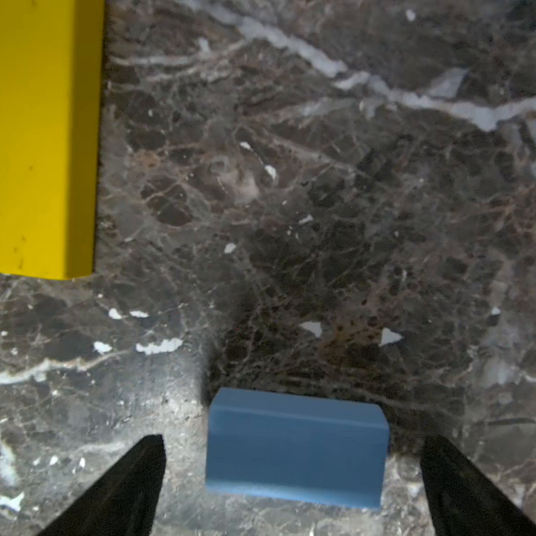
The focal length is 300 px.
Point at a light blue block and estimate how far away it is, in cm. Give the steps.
Pixel: (293, 447)
Edge pixels: (208, 438), (385, 458)
Span in pixels = √((385 − 208)² + (458 − 438)²) = 178 px
Real span ≈ 5.8 cm
Distance = focal length × real span ÷ span in pixels = 300 × 5.8 ÷ 178 = 9.8 cm
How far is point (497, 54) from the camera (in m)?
0.101
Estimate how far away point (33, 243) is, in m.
0.097
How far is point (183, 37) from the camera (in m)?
0.104
